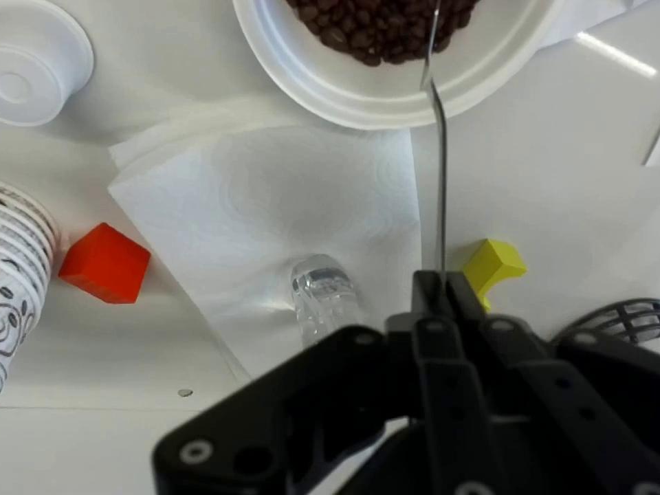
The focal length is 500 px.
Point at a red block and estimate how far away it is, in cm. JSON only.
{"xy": [105, 260], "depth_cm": 32.2}
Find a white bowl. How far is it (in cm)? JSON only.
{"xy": [365, 97], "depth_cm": 27.8}
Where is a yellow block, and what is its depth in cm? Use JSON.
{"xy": [496, 263], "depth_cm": 40.4}
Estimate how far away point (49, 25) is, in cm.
23.1
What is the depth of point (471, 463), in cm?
7.4
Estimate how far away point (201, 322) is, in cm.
41.7
